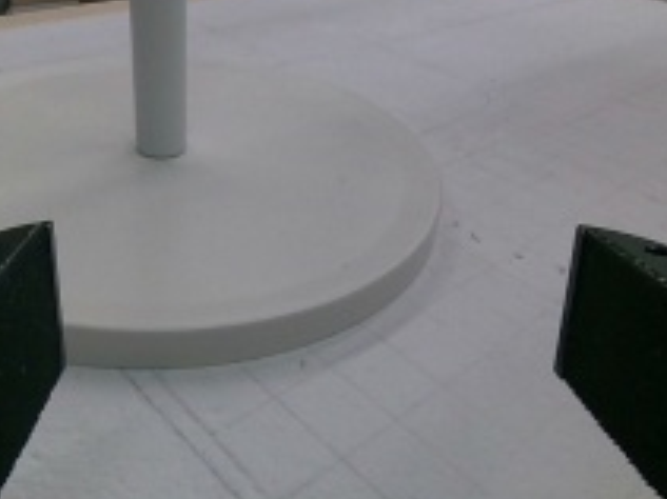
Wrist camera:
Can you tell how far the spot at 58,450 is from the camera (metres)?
0.150
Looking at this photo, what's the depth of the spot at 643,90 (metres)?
0.424
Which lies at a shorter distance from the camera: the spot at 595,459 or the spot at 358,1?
spot at 595,459
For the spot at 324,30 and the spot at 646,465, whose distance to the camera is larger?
spot at 324,30
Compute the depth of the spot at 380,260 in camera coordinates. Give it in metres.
0.214
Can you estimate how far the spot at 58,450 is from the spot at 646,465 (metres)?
0.118
